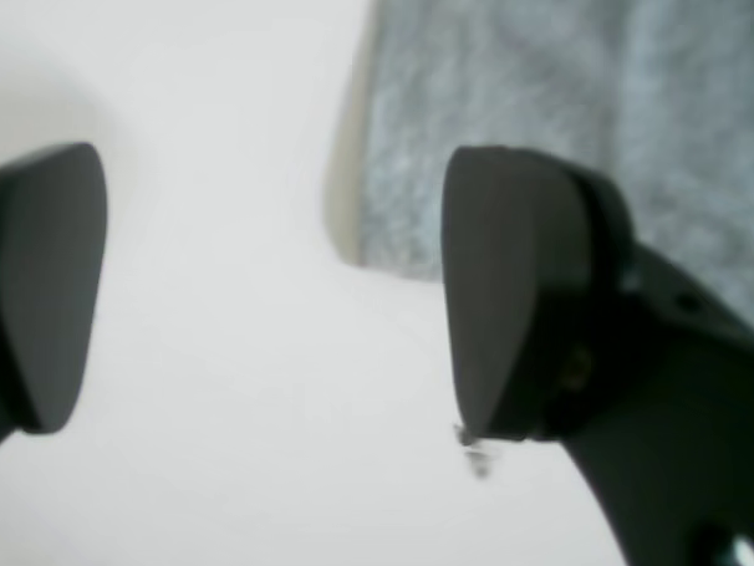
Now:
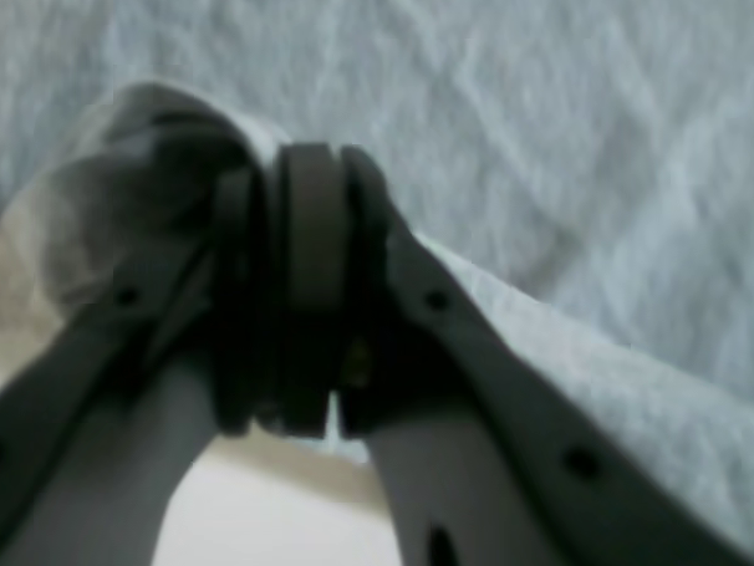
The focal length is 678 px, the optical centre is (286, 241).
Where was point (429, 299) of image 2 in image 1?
on the gripper
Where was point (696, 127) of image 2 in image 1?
out of view
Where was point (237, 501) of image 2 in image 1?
hidden
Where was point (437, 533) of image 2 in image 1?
on the gripper
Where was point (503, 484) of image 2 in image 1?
on the gripper
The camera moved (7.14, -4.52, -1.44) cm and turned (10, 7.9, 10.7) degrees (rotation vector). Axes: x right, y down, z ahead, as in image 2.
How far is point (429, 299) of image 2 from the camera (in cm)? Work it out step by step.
Match in image 1: it moves with the camera, so can't triangulate
Depth ~ 8.8 cm
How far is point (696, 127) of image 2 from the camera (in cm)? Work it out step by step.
Match in image 1: out of view, so can't triangulate
Depth ~ 25.5 cm
